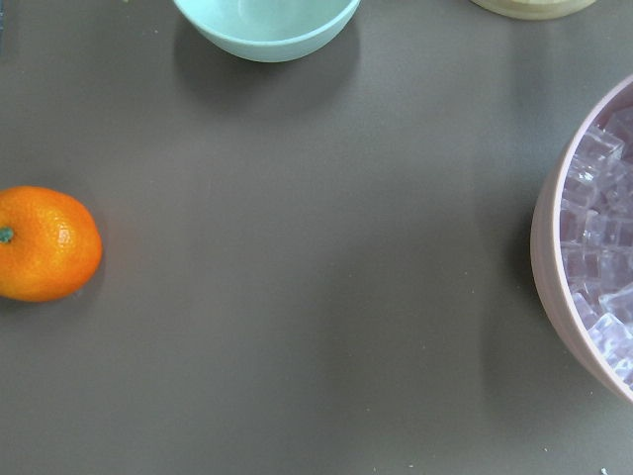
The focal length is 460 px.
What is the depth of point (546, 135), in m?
0.323
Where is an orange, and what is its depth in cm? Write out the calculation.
Location: (49, 233)
Edge pixels: (50, 189), (50, 299)
Size in the image = 299 - 189 = 110 px
Real size ≈ 6.8 cm
Depth = focal length × real size / size in the image = 460 × 6.8 / 110 = 28.4 cm
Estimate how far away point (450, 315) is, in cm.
30.5
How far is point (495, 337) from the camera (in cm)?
30.2
